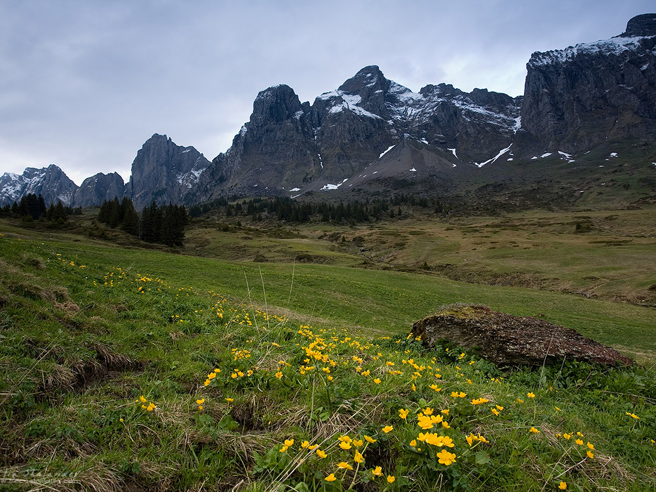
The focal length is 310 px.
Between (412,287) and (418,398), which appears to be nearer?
(418,398)

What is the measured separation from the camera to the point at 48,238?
37.1 metres

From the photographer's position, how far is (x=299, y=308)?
18571 millimetres

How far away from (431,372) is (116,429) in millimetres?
4300

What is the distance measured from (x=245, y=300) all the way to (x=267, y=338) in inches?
419

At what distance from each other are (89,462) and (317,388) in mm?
2327

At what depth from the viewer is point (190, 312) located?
8914mm

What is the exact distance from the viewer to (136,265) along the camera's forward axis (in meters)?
24.1

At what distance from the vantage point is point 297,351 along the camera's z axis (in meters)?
5.61

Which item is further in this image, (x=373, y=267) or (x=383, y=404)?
(x=373, y=267)

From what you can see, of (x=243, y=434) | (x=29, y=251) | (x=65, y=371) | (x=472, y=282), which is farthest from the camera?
(x=472, y=282)

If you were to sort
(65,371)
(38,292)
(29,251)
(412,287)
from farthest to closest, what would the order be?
(412,287)
(29,251)
(38,292)
(65,371)

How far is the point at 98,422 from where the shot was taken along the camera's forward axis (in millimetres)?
3349

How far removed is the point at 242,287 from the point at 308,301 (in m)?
5.00

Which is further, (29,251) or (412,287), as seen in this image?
(412,287)

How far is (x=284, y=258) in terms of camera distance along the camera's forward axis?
50.9 m

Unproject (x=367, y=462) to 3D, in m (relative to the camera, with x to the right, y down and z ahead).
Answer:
(0.41, 2.24, 3.19)

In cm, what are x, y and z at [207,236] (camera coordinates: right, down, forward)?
(-2723, -215, 7202)

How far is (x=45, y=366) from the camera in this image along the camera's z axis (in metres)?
4.22

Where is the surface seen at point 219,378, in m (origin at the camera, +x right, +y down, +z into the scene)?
(-1.50, 1.85, 4.40)

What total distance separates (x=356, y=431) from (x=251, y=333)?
416 centimetres

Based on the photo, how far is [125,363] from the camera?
17.2 ft

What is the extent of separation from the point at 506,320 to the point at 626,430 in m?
4.17
